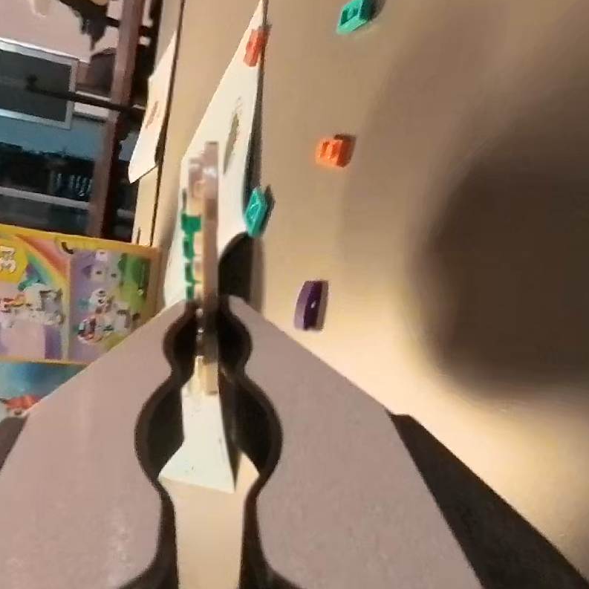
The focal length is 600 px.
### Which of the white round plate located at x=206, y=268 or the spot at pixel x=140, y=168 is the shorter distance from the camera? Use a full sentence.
Measured from the camera, the closer of the white round plate located at x=206, y=268 and the spot at pixel x=140, y=168 is the white round plate located at x=206, y=268.

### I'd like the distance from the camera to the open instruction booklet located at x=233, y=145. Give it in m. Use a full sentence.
The distance between the lens and the open instruction booklet located at x=233, y=145 is 0.327m.

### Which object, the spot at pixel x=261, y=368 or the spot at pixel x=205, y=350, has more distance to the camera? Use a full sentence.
Ranking the spot at pixel x=261, y=368 and the spot at pixel x=205, y=350 by depth, the farther comes out as the spot at pixel x=205, y=350.

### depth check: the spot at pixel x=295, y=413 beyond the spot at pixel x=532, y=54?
No

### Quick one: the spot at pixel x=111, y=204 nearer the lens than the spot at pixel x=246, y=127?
No

